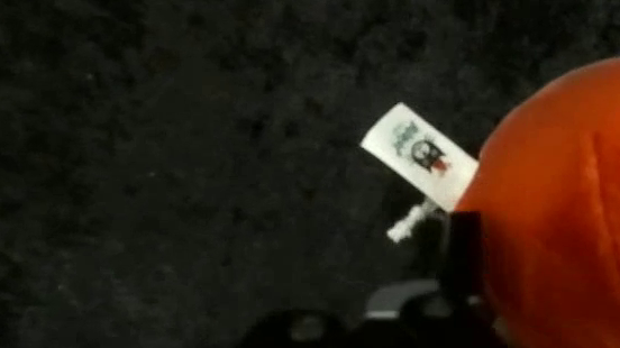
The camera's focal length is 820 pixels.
What's the depth to the spot at pixel (x=224, y=60)? 22.3 cm
What's the range from the camera to the spot at pixel (x=102, y=134)? 22.6 cm
Between the spot at pixel (x=135, y=287) and the spot at pixel (x=598, y=232), which is nearer the lens? the spot at pixel (x=598, y=232)
Measure how far the spot at pixel (x=390, y=15) and the spot at pixel (x=102, y=134) are from each other. 8.0 cm
Say how far the spot at pixel (x=135, y=287) is from the spot at pixel (x=398, y=212). 7.0 cm
camera to the spot at pixel (x=390, y=15) distance pls 21.8 cm
